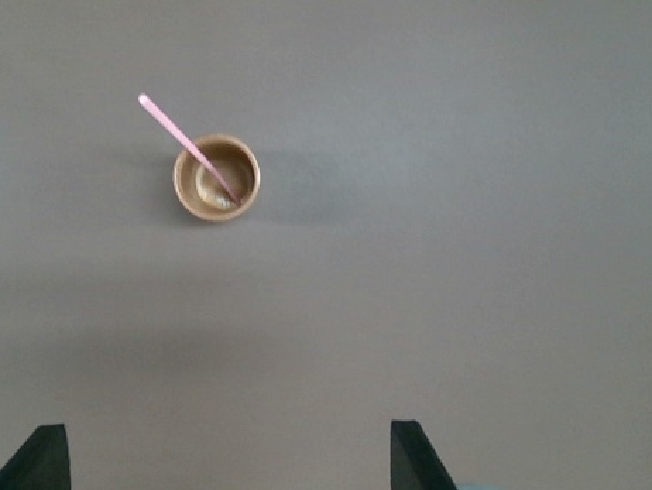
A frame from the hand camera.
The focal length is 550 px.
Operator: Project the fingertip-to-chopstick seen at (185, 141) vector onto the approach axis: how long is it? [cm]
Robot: 35.5 centimeters more.
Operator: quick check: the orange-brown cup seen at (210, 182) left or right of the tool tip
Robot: Hmm, left.
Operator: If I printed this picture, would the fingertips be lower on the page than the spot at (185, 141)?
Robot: Yep.
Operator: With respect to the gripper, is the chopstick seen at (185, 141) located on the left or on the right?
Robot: Hmm, left.
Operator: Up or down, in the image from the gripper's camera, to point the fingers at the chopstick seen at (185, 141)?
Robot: Up, in its own frame.
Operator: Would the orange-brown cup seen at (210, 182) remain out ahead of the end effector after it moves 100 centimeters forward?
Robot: nope
